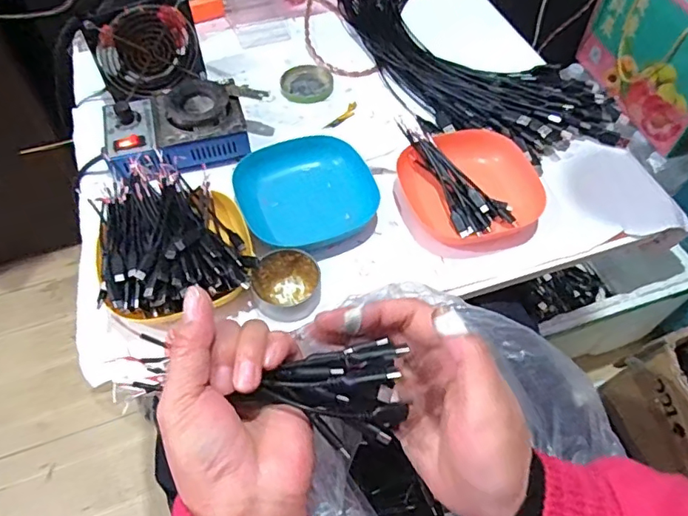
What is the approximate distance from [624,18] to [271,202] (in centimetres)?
84.9

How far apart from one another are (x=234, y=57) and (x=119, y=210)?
0.315 meters

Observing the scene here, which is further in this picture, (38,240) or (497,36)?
(38,240)

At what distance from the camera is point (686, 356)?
64.8 centimetres

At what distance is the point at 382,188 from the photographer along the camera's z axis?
0.567 m

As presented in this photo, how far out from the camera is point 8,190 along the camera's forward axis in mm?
965

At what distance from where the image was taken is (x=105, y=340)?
1.533 ft

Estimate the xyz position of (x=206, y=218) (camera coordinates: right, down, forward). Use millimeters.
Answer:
(-138, -40, 526)

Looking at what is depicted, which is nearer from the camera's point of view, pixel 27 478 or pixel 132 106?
pixel 132 106

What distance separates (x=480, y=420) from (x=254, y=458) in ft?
0.373

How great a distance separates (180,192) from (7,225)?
0.734 m

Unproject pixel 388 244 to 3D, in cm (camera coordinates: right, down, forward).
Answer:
(4.5, -1.4, 53.1)

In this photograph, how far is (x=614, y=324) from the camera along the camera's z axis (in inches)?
37.92

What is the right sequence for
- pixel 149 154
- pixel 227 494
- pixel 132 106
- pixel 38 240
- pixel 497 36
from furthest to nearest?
pixel 38 240
pixel 497 36
pixel 132 106
pixel 149 154
pixel 227 494

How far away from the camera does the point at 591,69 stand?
110.5 centimetres

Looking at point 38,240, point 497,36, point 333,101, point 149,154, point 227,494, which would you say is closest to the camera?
point 227,494

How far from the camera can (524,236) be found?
1.744 feet

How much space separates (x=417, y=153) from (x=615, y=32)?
2.366ft

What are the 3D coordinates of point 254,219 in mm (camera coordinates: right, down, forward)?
(-92, -40, 540)

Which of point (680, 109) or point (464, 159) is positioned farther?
point (680, 109)

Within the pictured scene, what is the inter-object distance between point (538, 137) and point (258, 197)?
1.042ft

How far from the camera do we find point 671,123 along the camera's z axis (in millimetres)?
952

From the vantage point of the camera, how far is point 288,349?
0.284 meters
